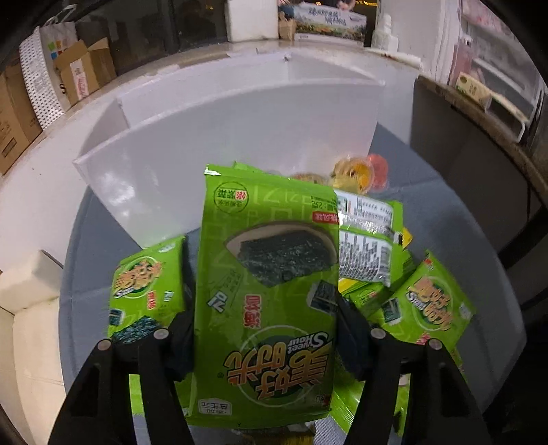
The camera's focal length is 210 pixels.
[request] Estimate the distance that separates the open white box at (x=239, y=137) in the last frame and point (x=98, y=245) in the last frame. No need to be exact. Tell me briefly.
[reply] Approximately 21 centimetres.
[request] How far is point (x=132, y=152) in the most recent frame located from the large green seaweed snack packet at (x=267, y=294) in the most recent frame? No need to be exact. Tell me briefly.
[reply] Somewhere around 13 centimetres.
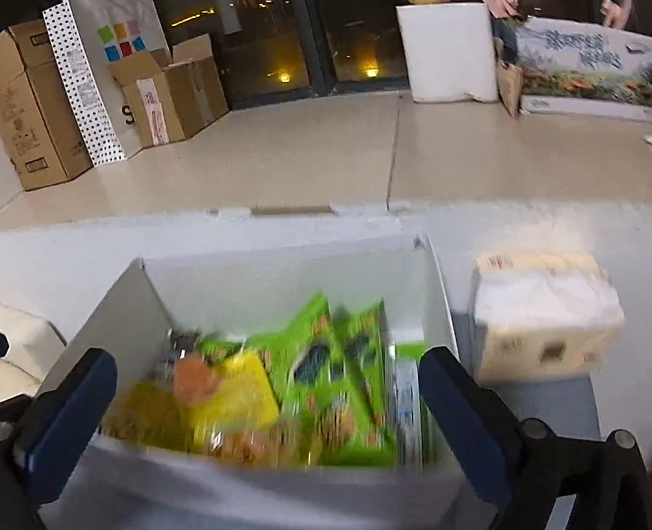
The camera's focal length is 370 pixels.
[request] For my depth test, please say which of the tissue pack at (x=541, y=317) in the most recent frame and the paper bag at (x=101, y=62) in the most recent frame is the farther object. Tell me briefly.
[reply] The farther one is the paper bag.
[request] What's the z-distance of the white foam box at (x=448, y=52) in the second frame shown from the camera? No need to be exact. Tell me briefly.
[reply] It's about 53 centimetres away.
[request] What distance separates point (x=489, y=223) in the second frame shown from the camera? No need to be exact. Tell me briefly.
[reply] About 32 centimetres from the camera.
